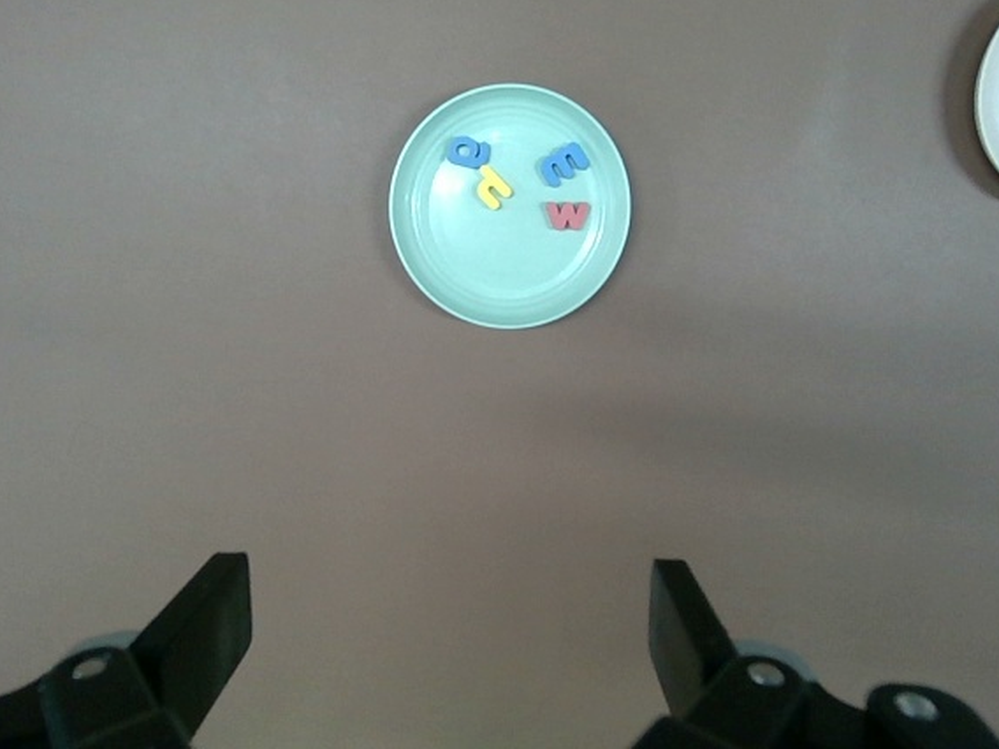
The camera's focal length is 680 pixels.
wrist image vertical delta from the gripper's centerline to the green plate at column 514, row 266 (millimetres): 83 up
the green plate ahead of fingertips along the gripper's pointing direction (millimetres): 435
the green plate offset from gripper (L/R) (millimetres): 27 to the right
